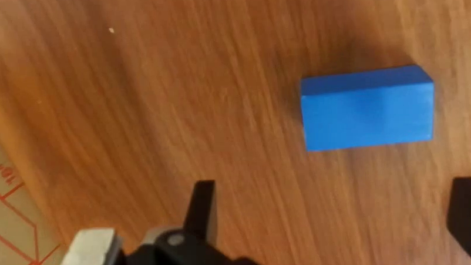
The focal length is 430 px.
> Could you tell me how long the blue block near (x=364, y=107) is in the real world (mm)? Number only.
58
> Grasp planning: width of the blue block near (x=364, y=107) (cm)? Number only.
3.7
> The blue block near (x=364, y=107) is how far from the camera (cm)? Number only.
19.5
